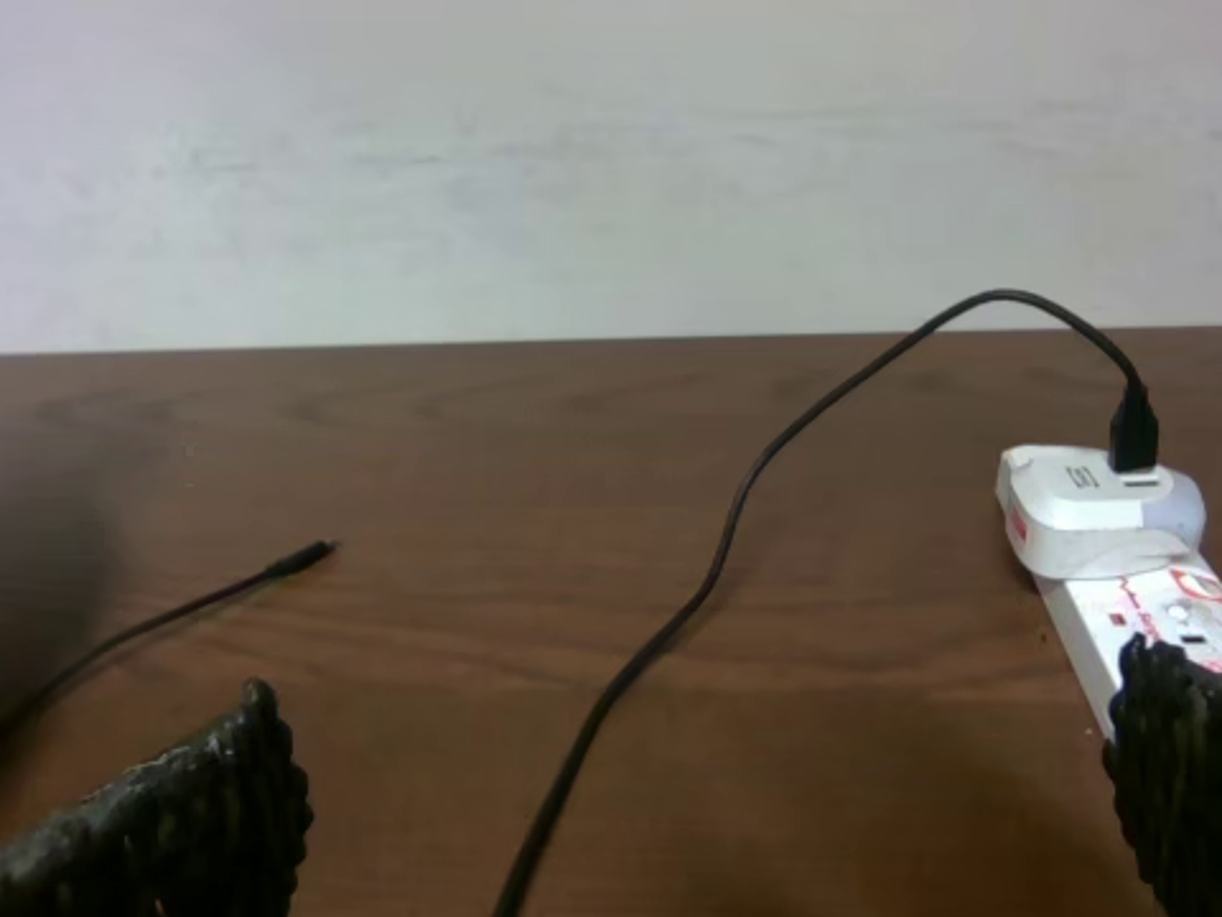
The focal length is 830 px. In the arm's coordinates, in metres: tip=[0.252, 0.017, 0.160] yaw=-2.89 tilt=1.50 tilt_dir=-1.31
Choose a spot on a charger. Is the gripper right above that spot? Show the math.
Charger: at (726, 551)
Spot straight below the gripper: below the image
Gap right in the image ≈ 0.012 m
Gap up in the image ≈ 0.257 m
Image right, in the arm's axes = (cos(yaw), sin(yaw)) = (cos(-2.89), sin(-2.89)) = (-0.969, -0.249)
Image up, in the arm's axes = (-sin(yaw), cos(yaw)) = (0.249, -0.969)
Move = gap right × image right + gap up × image up = 0.012 × (-0.969, -0.249) + 0.257 × (0.249, -0.969) = (0.052, -0.252) m
New position = tip + move = (0.252, 0.017) + (0.052, -0.252) = (0.304, -0.235) m
Length of the move = √(0.052² + (-0.252)²) = 0.257 m
Lined up (within 0.02 m)? 0.257 ≥ 0.02, so no
